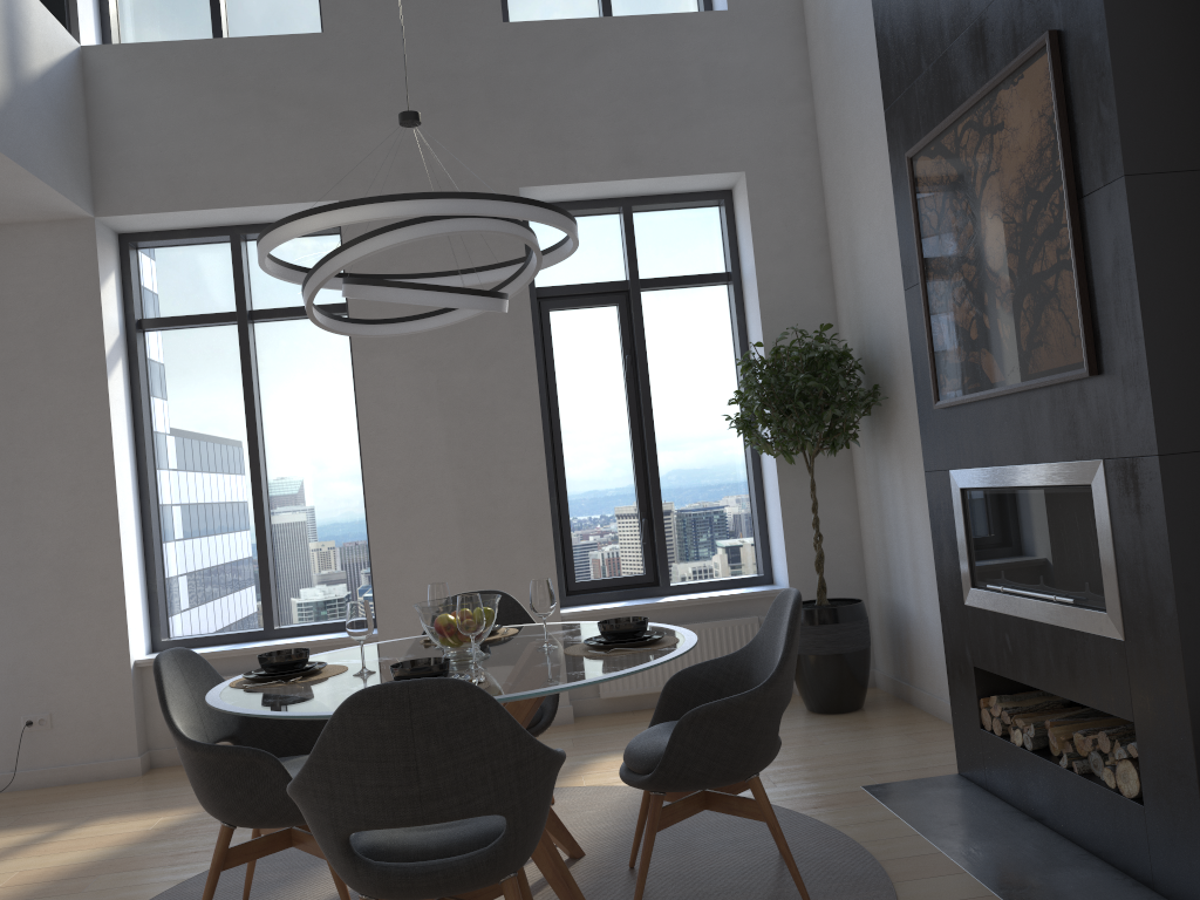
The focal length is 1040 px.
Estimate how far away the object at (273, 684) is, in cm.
325.2
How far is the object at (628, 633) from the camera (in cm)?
321.9
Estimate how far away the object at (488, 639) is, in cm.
379.6
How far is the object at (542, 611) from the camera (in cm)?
330.6
